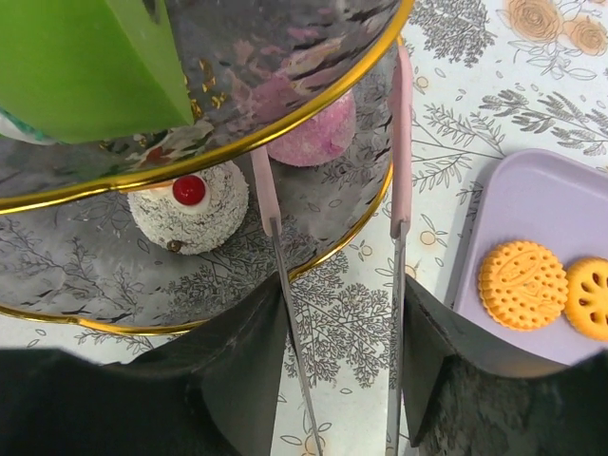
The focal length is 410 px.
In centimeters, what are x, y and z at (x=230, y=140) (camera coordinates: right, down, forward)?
(-1.4, -1.6, 7.9)

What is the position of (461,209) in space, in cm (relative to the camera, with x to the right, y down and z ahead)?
(9.0, -1.1, 22.7)

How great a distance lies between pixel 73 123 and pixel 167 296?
0.433 feet

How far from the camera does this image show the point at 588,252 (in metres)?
0.223

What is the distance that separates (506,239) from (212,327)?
0.607 feet

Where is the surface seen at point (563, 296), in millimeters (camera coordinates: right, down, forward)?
(138, 37, 204)

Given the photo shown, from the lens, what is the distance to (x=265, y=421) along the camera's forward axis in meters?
0.103

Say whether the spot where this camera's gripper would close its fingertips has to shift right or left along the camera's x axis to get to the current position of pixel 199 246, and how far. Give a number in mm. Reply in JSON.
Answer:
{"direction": "left", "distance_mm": 63}

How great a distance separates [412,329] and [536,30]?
25.8 centimetres

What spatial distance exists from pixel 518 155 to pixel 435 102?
0.058m

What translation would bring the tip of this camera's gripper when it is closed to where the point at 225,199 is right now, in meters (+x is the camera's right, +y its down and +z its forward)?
(-0.048, -0.033, 0.041)

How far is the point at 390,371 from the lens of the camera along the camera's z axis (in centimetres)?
20.3

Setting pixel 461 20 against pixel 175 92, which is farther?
pixel 461 20

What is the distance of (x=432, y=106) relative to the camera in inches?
9.48

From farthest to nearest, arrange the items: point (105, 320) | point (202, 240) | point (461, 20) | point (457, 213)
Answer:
1. point (461, 20)
2. point (457, 213)
3. point (202, 240)
4. point (105, 320)

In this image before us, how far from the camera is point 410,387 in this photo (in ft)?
0.336

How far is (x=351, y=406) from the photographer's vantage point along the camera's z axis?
19.9 centimetres

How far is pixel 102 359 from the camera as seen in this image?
0.651ft

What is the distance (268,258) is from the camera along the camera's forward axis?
0.689ft

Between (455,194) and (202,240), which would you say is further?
(455,194)

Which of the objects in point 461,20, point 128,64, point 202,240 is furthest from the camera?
point 461,20

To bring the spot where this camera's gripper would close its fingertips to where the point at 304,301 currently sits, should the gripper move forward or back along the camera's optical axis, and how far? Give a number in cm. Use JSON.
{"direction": "forward", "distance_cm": 6.1}

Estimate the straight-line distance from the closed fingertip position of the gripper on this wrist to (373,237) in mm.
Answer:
77

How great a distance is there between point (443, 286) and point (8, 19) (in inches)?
7.96

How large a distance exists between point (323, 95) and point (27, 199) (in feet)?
0.183

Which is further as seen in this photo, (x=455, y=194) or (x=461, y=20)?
(x=461, y=20)

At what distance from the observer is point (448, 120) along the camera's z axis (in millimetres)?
240
